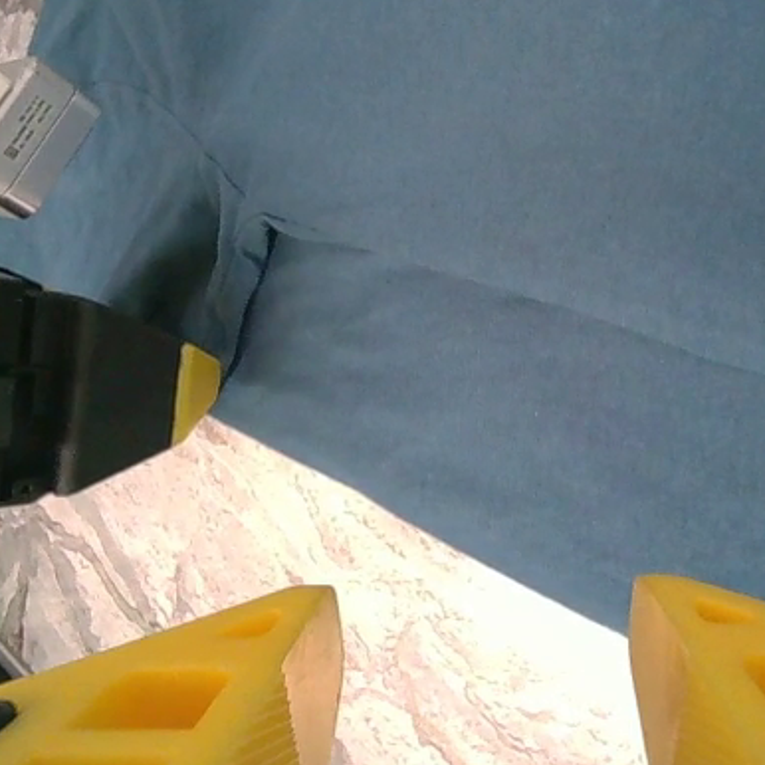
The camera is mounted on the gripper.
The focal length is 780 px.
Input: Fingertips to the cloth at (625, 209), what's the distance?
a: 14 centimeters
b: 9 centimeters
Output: a
